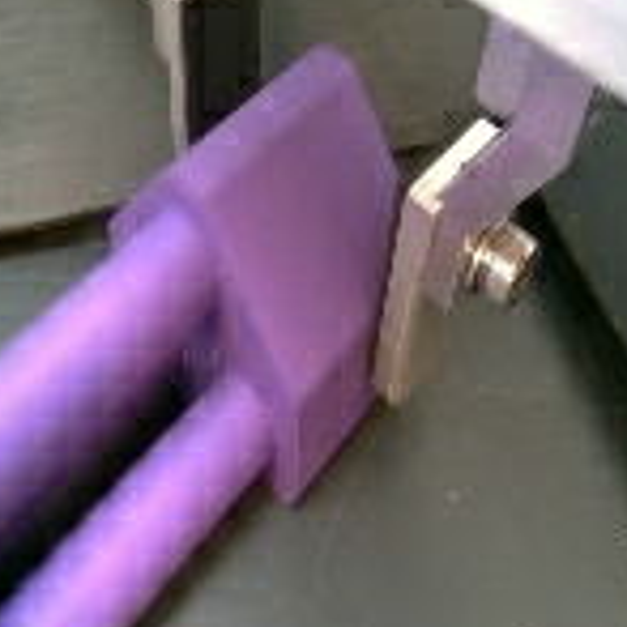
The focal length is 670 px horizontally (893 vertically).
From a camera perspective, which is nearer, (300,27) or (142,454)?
(142,454)

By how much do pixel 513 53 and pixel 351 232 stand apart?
1.66 inches

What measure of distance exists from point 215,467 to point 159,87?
80mm

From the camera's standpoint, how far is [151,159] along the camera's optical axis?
0.171m

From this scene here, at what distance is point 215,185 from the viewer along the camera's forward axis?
0.123 metres

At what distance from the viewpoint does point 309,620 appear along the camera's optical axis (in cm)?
12.3

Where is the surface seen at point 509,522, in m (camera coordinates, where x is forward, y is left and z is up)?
(0.137, -0.040, -0.032)

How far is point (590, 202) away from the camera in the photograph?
16.7cm

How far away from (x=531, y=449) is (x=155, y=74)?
0.112m

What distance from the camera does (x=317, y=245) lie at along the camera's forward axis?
13.5 centimetres

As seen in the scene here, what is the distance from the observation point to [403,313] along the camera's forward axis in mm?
128

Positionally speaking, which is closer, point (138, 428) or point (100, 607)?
point (100, 607)

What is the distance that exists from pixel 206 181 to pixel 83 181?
2.31 inches

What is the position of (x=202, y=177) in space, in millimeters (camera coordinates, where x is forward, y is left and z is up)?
(124, 21, 19)

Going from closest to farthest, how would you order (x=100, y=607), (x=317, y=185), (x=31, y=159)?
1. (x=100, y=607)
2. (x=317, y=185)
3. (x=31, y=159)

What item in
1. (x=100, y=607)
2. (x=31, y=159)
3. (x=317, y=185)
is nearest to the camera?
(x=100, y=607)

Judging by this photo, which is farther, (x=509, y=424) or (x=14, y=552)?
(x=509, y=424)

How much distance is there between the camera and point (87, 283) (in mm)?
119

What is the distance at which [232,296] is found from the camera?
126mm

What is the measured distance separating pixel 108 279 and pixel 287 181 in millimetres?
37

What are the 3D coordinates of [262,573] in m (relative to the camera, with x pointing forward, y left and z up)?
(0.127, 0.010, -0.038)

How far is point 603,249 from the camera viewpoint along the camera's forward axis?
6.35 inches
